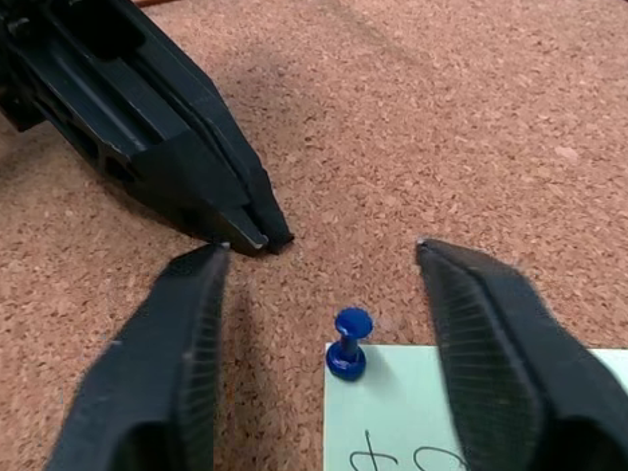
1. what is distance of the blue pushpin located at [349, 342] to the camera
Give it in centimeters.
9.7 centimeters
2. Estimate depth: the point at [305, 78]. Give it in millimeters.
172 millimeters
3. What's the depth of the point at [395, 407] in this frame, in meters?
0.099 meters
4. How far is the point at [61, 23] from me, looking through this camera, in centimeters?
11.2 centimeters
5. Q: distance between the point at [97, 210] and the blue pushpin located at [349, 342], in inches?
3.0 inches
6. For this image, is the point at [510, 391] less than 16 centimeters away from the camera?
yes
